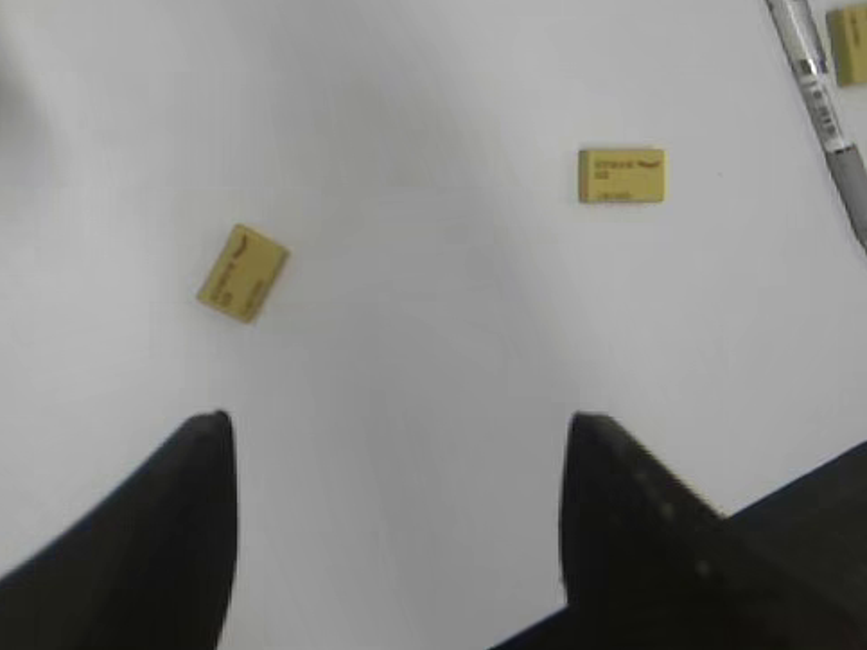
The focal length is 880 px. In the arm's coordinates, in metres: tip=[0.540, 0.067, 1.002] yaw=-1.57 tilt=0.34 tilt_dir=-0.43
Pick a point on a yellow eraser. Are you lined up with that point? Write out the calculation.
Yellow eraser: pixel (241, 281)
Going straight down, the gripper lands at: (302, 299)
Gap right in the image ≈ -0.024 m
Gap up in the image ≈ 0.008 m
Image right, in the arm's axes = (cos(yaw), sin(yaw)) = (cos(-1.57), sin(-1.57)) = (0.001, -1.000)
Image up, in the arm's axes = (-sin(yaw), cos(yaw)) = (1.000, 0.001)
Move = gap right * image right + gap up * image up = -0.024 * (0.001, -1.000) + 0.008 * (1.000, 0.001) = (0.008, 0.024) m
New position = tip + move = (0.540, 0.067) + (0.008, 0.024) = (0.548, 0.091) m
Distance to move = sqrt(0.008^2 + 0.024^2) = 0.025 m
Lined up (within 0.02 m)? 0.025 >= 0.02, so no
